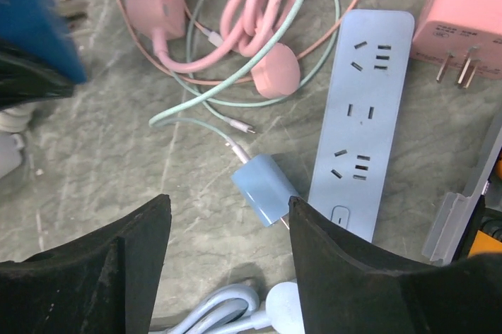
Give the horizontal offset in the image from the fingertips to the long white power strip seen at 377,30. 9.1 centimetres right
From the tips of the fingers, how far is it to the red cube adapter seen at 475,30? Roughly 14.9 centimetres
